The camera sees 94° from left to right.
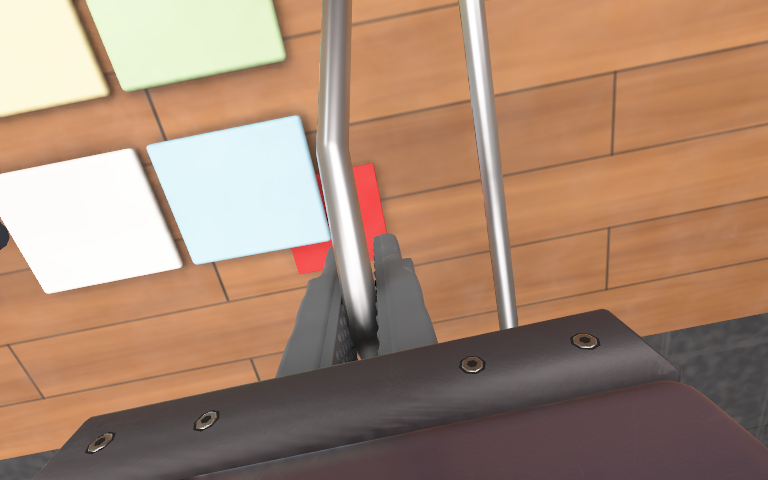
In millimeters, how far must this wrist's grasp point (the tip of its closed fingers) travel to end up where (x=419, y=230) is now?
162

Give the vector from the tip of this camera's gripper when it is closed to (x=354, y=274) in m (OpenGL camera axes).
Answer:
(-0.001, -0.001, 0.065)

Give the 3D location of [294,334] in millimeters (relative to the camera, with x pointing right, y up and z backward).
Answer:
(-27, -29, -110)

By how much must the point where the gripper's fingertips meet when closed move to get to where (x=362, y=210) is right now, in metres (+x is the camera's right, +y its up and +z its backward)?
(-0.010, 0.037, -0.141)

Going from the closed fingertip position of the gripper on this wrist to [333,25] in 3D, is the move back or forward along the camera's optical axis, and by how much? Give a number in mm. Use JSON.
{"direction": "back", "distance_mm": 52}

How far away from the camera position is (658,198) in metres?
0.344

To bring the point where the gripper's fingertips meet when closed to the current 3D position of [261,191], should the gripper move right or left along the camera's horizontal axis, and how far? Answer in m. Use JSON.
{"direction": "left", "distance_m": 0.095}

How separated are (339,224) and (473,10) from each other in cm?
12.4

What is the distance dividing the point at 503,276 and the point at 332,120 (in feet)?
0.456

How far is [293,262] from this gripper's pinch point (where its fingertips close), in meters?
0.177

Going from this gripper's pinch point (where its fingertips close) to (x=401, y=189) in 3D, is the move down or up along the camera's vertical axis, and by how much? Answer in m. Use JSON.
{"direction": "up", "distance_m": 0.056}

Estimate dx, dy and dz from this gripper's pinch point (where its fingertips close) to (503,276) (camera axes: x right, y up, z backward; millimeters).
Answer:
(79, -11, -28)

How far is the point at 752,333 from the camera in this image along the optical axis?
140.3 centimetres

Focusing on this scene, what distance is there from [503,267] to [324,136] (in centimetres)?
13.5

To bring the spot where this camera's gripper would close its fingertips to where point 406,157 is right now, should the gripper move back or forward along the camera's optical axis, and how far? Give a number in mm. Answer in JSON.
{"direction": "forward", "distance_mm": 131}

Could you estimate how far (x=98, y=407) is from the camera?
38.9cm

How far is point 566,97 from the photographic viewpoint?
0.307 m

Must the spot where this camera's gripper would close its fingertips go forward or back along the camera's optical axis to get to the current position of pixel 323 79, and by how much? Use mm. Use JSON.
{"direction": "back", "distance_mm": 55}

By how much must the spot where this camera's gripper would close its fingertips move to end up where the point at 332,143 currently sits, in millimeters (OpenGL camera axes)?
(-9, 44, 61)

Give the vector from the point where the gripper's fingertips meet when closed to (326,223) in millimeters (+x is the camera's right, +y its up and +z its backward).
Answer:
(-42, 25, -135)
